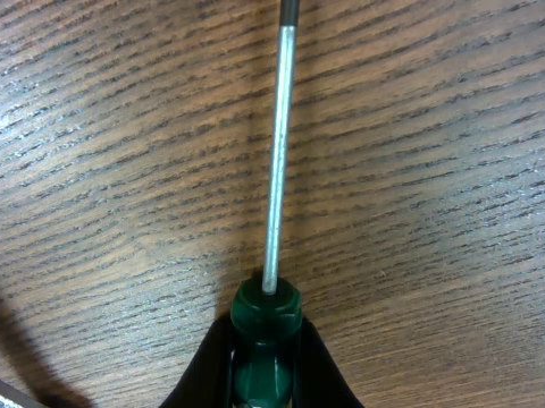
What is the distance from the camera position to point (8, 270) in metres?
0.087

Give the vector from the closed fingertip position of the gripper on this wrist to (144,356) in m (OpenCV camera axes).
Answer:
(-0.032, 0.008, 0.005)

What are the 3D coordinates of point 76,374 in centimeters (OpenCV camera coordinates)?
(-5.6, 4.9, 10.3)

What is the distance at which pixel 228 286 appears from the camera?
9.1 centimetres

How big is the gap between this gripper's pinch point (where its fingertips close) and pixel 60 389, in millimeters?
64

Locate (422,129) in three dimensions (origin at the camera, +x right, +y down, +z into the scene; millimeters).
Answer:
(30, -15, 75)

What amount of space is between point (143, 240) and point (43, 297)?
3.2 centimetres

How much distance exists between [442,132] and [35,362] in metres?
0.120

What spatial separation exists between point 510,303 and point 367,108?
65mm

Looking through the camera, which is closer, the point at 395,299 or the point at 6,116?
the point at 6,116

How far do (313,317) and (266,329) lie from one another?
0.020m

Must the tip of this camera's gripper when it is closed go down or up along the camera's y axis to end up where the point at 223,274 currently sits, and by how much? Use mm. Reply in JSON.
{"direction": "up", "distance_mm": 17}

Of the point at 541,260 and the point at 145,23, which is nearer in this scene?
the point at 145,23

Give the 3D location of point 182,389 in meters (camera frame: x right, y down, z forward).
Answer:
(-0.015, 0.031, 0.060)

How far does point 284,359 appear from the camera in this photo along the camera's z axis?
0.081m

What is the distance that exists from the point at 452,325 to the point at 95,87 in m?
0.102

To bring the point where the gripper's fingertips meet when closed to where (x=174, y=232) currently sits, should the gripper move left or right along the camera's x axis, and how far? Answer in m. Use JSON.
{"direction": "left", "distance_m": 0.020}

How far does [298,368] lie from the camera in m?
0.072

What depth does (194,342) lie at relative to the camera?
0.098m

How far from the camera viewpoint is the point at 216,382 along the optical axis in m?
0.064

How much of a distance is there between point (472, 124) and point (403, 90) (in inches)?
0.65

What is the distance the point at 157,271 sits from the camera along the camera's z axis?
8.8cm

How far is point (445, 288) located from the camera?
9.2 centimetres

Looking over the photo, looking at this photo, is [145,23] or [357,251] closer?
[145,23]

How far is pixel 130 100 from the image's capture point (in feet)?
0.232
